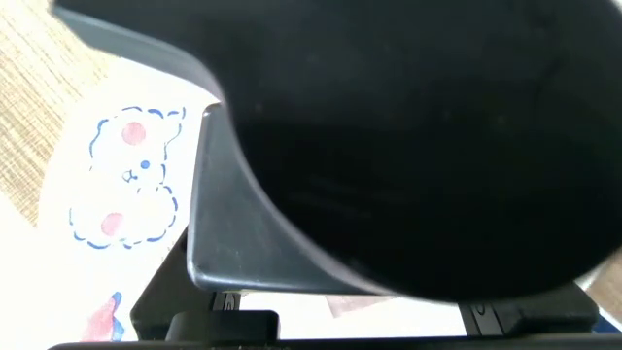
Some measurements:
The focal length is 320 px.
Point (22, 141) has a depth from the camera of 21 cm.
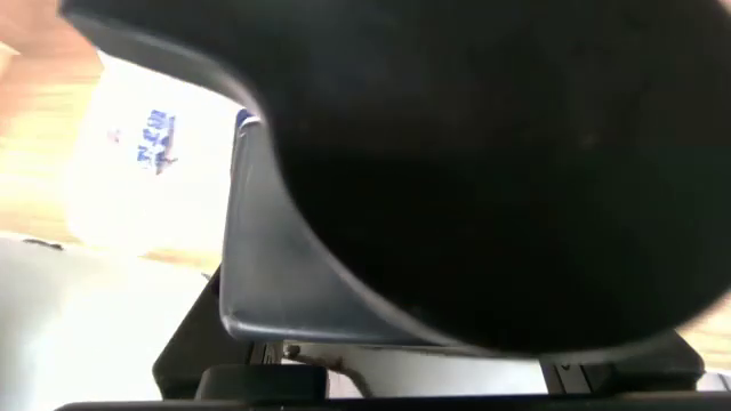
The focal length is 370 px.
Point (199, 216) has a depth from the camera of 50 cm.
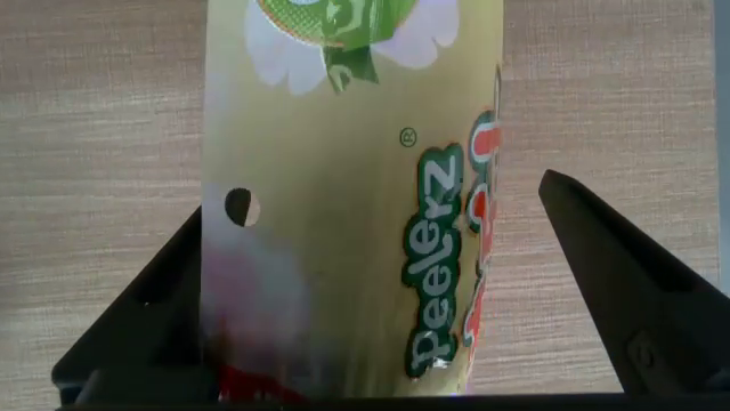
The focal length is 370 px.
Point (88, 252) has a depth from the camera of 23 cm.
